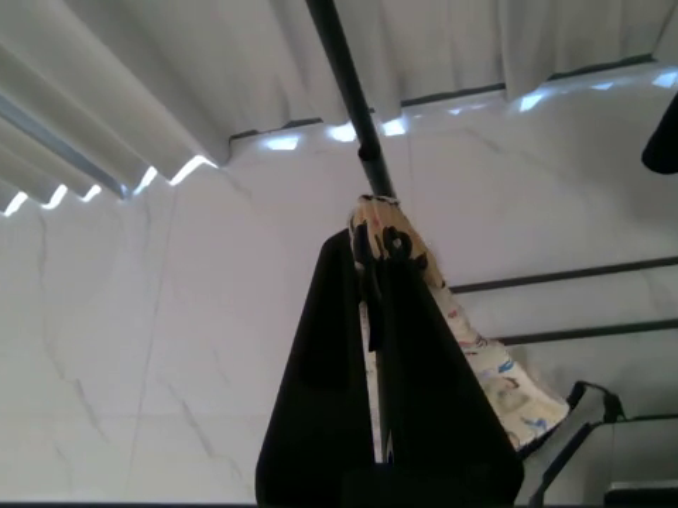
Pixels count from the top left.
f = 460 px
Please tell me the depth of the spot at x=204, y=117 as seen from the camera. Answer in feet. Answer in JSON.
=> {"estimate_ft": 5}
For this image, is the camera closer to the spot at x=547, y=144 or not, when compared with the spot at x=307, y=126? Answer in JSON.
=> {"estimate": true}
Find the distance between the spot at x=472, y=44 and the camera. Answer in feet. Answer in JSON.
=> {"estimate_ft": 4}
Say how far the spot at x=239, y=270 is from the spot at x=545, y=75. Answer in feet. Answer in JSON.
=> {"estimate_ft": 3}
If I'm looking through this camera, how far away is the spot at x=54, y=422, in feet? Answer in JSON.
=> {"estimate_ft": 4}
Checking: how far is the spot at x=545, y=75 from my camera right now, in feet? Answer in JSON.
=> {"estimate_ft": 4}
